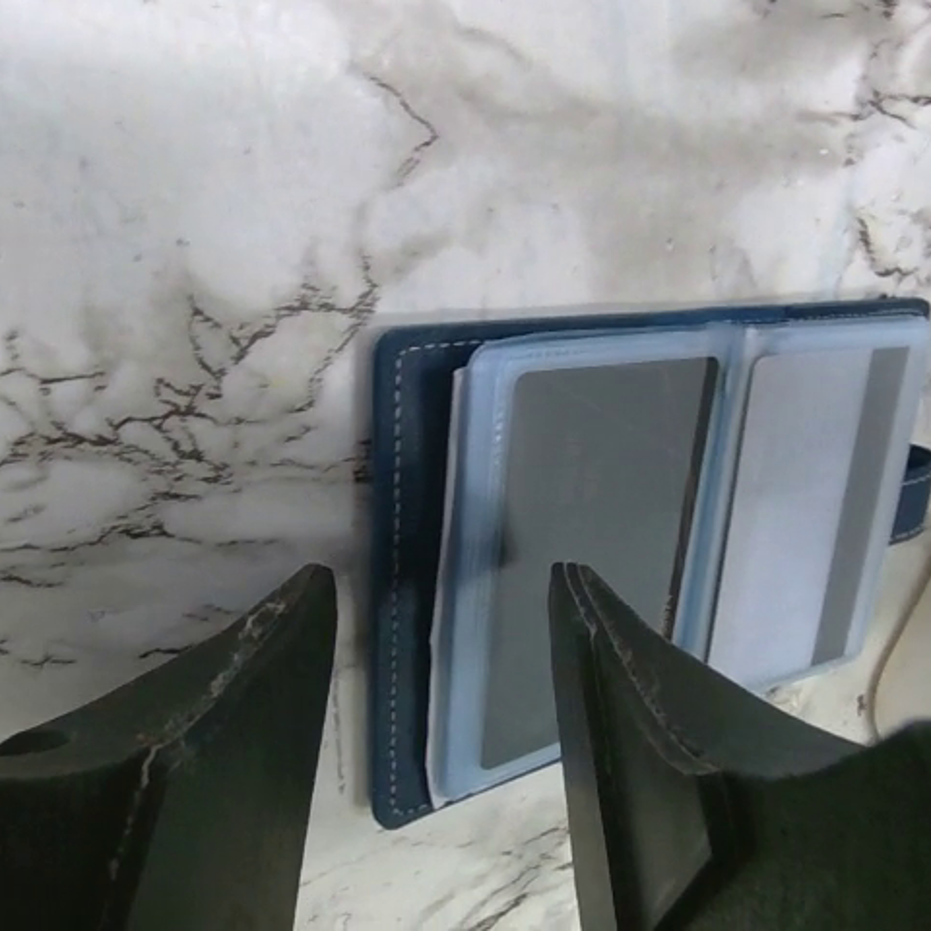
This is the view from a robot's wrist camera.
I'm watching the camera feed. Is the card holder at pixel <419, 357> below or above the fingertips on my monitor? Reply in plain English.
The card holder at pixel <419, 357> appears above the fingertips in the image.

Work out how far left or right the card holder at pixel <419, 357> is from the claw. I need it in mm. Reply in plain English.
Close to 4 millimetres to the left.

